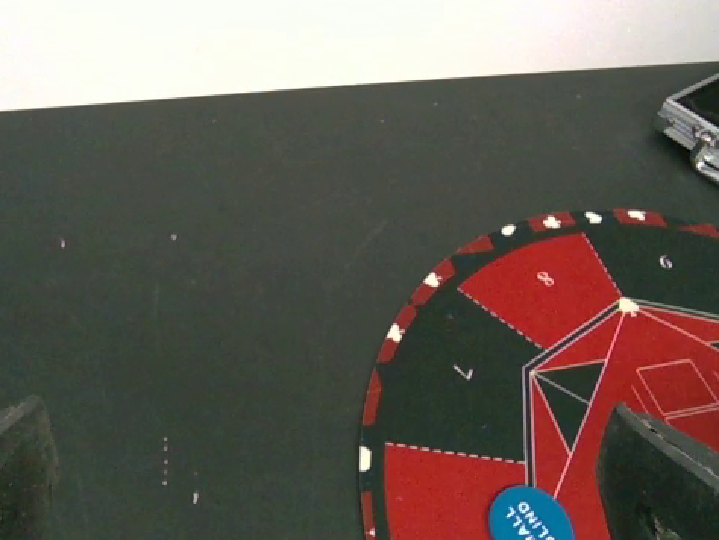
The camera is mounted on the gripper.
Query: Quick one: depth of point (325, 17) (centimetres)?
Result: The depth of point (325, 17) is 55.1 centimetres.
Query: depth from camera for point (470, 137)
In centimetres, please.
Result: Along the camera's viewing axis, point (470, 137) is 58.2 centimetres out.
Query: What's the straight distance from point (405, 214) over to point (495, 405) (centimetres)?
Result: Taking depth into account, point (405, 214) and point (495, 405) are 17.8 centimetres apart.
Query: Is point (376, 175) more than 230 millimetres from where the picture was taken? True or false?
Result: True
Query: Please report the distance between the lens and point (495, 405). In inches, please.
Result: The estimated depth of point (495, 405) from the camera is 15.9 inches.
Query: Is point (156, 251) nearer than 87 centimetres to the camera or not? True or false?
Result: True
